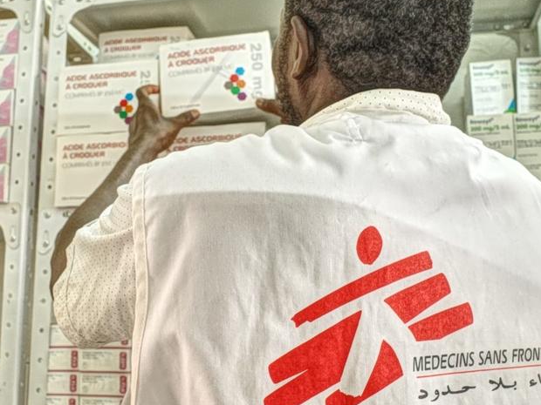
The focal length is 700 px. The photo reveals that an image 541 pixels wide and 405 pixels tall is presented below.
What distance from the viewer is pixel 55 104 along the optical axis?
172cm

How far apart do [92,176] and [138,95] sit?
22cm

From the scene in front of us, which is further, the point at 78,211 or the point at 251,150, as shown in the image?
the point at 78,211

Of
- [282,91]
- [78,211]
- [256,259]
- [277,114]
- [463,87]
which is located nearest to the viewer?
[256,259]

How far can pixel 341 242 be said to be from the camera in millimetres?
726

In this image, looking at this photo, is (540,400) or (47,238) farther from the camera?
(47,238)

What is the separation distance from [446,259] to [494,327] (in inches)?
3.5

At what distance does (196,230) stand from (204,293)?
7cm

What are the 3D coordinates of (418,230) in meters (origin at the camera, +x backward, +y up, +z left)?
(-0.75, -0.03, -0.16)

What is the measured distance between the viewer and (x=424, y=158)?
0.78 m

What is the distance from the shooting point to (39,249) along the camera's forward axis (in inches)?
65.2

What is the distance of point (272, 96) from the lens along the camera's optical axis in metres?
1.56

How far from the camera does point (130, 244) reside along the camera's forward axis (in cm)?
78

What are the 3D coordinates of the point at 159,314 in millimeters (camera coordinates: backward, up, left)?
(-726, -118, 116)

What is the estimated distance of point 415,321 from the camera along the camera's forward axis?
0.73m

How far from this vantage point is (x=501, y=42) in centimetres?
199

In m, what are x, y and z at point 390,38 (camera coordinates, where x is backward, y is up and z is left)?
(-0.84, 0.20, -0.14)

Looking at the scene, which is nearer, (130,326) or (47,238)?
(130,326)

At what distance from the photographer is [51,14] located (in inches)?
70.4

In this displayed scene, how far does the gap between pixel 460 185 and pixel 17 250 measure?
1.22 m

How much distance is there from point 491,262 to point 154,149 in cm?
89

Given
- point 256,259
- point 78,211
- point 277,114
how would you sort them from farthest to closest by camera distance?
point 277,114 → point 78,211 → point 256,259

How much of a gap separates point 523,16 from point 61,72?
1239 millimetres
